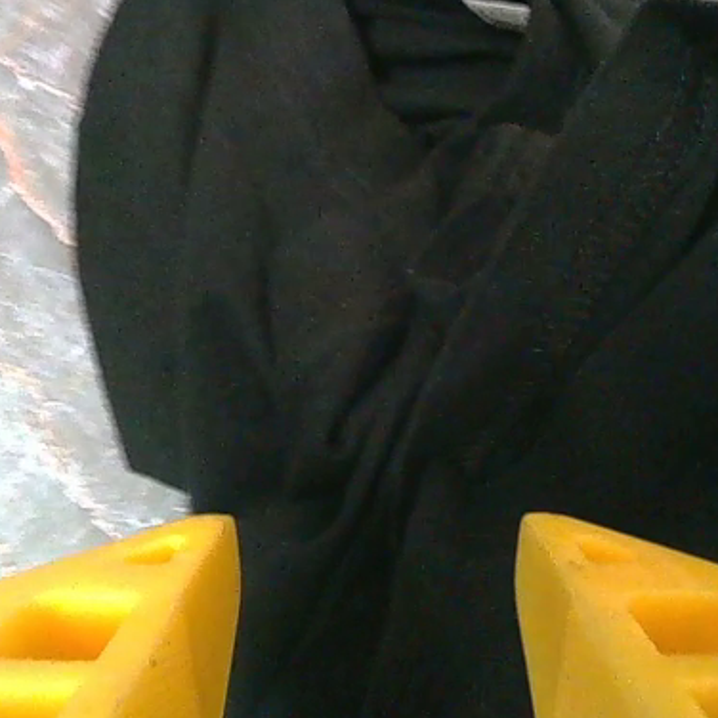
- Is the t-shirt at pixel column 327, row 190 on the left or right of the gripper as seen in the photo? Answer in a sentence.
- Compared with the jaws, the t-shirt at pixel column 327, row 190 is off to the left.
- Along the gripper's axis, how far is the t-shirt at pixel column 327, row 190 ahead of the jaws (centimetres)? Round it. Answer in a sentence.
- Moving straight along its axis, the tool tip reaches the level of the t-shirt at pixel column 327, row 190 after 10 cm.
